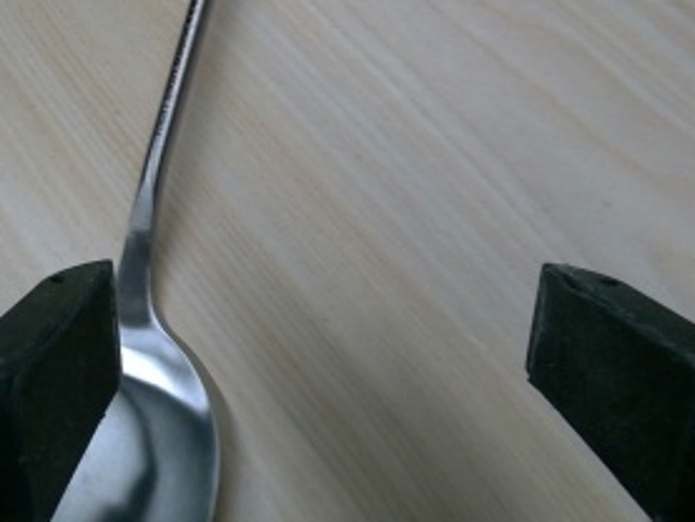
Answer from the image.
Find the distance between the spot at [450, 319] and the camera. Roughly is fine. 150 millimetres
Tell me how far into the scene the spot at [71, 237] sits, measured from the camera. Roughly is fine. 154 millimetres
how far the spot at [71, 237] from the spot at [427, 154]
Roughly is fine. 107 millimetres
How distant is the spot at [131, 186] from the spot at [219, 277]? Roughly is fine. 39 millimetres
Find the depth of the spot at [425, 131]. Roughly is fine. 160 millimetres
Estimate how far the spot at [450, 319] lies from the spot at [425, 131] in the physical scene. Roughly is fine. 54 millimetres
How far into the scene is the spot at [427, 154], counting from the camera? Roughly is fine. 159 millimetres
